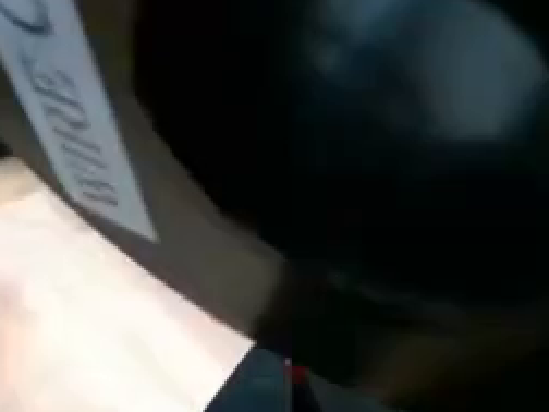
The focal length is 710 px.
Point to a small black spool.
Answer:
(397, 103)

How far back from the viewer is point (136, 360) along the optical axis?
0.299 meters

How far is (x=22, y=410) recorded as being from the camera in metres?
0.278

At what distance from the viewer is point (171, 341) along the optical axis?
1.014ft

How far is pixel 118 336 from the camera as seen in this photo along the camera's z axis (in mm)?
314

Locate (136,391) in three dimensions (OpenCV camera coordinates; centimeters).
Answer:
(-5.8, 7.7, 28.4)

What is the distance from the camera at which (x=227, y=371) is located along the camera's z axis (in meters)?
0.292

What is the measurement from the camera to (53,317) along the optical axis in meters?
0.327

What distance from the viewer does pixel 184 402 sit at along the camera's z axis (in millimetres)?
278

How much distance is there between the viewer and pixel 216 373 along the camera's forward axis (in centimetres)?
29.0

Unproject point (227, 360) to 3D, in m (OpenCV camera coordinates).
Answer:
(-0.021, 0.066, 0.297)
